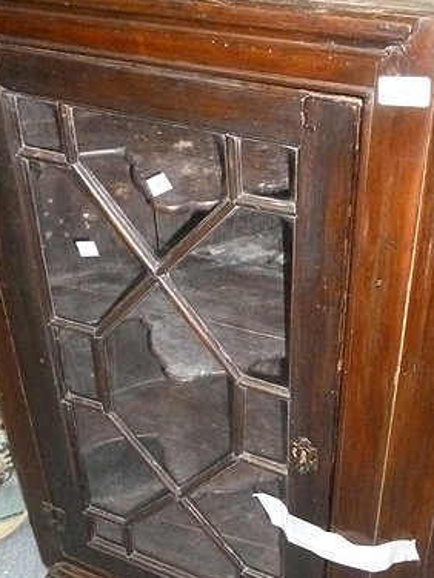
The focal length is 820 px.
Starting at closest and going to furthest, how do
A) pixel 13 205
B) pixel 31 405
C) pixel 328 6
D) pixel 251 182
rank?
pixel 328 6, pixel 251 182, pixel 13 205, pixel 31 405

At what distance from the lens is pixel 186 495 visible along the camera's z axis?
105cm

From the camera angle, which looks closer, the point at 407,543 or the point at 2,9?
the point at 2,9

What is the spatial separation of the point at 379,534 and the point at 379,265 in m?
0.35

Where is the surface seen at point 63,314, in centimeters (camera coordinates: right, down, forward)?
(-18, 3, 99)

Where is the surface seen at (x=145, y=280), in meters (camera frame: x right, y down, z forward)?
(-0.08, -0.01, 0.89)

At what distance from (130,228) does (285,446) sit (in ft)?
1.00

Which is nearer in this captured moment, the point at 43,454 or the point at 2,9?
the point at 2,9

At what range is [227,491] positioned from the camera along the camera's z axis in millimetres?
1048

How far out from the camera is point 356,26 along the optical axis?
2.05ft

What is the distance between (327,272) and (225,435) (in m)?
0.34

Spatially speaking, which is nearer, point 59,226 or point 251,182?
point 251,182

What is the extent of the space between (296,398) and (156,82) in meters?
0.35

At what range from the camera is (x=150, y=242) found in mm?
885

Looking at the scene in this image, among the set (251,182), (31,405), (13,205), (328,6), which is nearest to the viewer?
(328,6)

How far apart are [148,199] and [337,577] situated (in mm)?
503

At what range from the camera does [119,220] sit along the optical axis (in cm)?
87

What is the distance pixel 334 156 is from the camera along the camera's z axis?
70 centimetres

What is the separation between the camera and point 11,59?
815mm

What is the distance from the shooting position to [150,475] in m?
1.09

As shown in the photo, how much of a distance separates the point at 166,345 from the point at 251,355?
13 centimetres

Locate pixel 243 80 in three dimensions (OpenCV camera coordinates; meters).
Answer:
(0.02, -0.18, 0.71)

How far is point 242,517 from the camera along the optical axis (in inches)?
42.6
